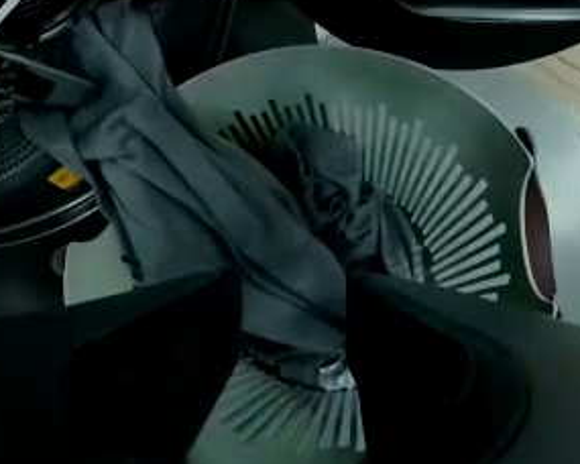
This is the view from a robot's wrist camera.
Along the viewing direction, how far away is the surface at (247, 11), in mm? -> 245 mm
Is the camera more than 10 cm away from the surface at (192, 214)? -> yes
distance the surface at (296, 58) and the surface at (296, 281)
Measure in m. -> 0.219 m
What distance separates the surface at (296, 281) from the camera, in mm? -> 320 mm
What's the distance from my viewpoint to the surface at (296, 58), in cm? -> 25.0 cm
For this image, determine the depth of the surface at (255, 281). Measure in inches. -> 13.1 in
